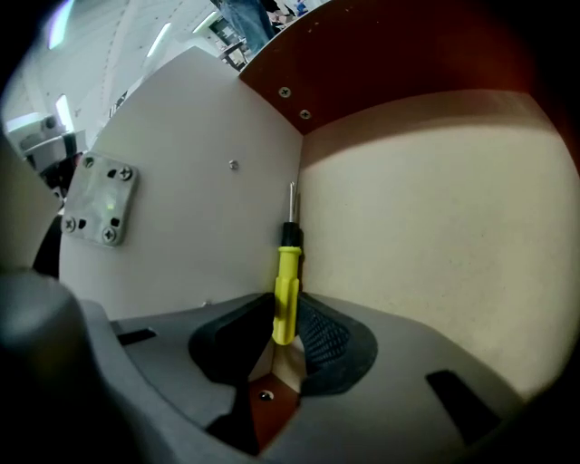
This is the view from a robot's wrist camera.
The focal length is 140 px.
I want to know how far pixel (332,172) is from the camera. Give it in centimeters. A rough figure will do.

~11 cm

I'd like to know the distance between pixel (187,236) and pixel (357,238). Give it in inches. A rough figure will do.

~4 in

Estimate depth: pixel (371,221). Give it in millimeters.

~88 mm

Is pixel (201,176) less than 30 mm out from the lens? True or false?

False

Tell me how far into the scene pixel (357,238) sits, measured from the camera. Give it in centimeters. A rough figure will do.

~9 cm

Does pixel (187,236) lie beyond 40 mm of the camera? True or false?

True

